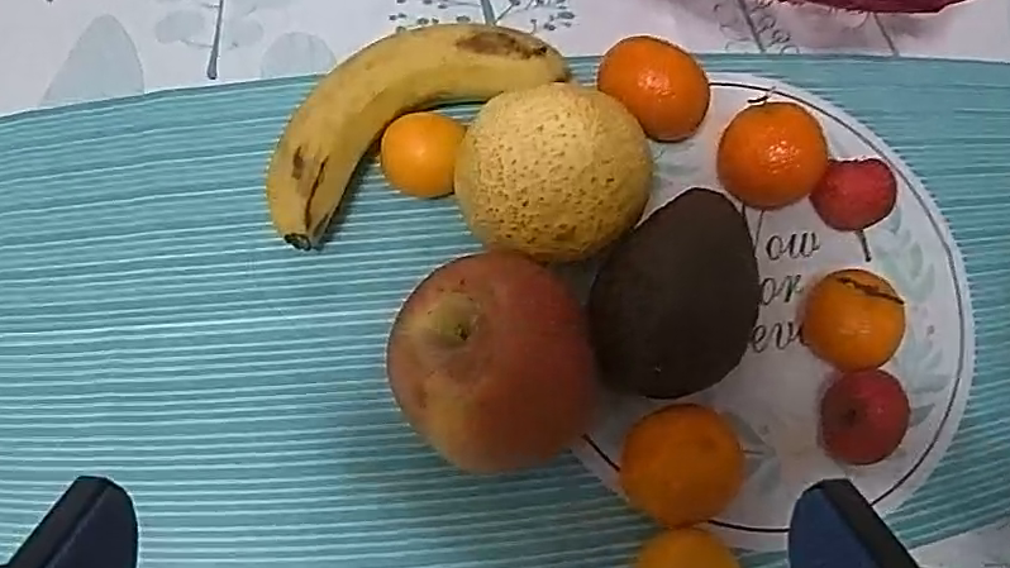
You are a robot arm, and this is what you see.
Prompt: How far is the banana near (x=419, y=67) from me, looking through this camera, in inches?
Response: 11.7in from the camera.

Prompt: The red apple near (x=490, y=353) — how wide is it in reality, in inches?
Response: Somewhere near 2.4in.

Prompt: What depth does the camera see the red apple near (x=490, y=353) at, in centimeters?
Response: It's about 22.2cm away.

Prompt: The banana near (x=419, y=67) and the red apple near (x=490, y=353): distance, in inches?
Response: It's about 5.1in.

